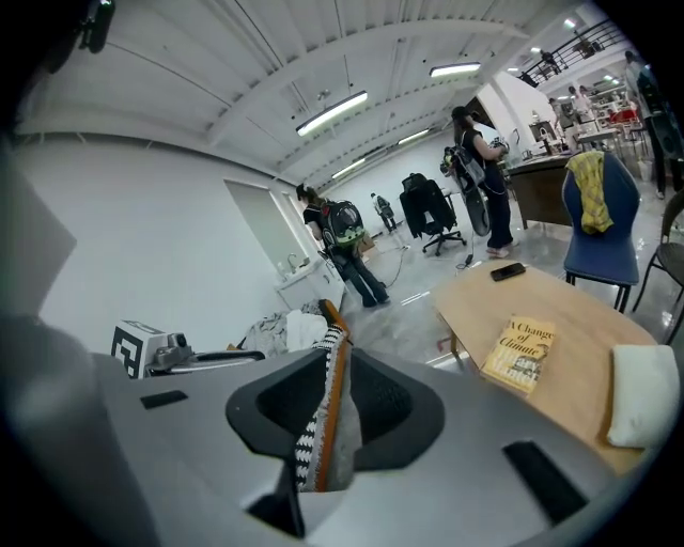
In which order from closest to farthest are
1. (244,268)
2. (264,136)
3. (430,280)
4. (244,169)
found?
(244,268) < (430,280) < (264,136) < (244,169)

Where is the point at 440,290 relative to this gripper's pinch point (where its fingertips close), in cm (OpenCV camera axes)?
(53.0, 4.3, 67.3)

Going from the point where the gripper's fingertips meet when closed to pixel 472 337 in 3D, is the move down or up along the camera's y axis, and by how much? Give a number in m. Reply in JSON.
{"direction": "down", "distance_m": 0.172}

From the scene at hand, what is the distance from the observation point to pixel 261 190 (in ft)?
9.619

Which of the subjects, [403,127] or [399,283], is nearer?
[399,283]

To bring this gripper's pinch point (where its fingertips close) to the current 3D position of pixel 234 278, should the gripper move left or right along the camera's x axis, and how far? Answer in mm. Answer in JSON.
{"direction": "left", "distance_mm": 996}

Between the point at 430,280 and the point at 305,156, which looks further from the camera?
the point at 305,156

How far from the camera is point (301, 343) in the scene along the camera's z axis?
1.079 meters

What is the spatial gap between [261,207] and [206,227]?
1.596 metres

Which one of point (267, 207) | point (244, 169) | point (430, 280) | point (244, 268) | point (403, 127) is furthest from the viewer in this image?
point (403, 127)

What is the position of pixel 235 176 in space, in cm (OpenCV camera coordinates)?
(-163.1, -146.2, 200.6)

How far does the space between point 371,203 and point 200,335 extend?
508.1 centimetres

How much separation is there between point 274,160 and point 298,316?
130.80 inches

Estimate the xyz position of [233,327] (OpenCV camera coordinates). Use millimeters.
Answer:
(-864, 441, 1111)

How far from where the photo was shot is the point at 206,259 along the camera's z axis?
3.739ft

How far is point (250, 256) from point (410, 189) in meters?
2.134

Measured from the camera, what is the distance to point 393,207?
4.596 metres

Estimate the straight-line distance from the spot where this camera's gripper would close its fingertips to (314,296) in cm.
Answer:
168.8

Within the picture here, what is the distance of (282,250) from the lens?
2.712 m

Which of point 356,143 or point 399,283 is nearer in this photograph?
point 399,283

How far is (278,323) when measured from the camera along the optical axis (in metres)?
1.233

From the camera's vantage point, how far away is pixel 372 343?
4.453 ft

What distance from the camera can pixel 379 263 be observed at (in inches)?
125.17

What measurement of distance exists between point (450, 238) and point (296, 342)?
7.966 feet

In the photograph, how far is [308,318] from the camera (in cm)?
120.2

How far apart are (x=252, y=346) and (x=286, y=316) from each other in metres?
0.348

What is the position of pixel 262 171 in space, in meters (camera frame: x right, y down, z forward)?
(-1.583, -1.999, 2.719)
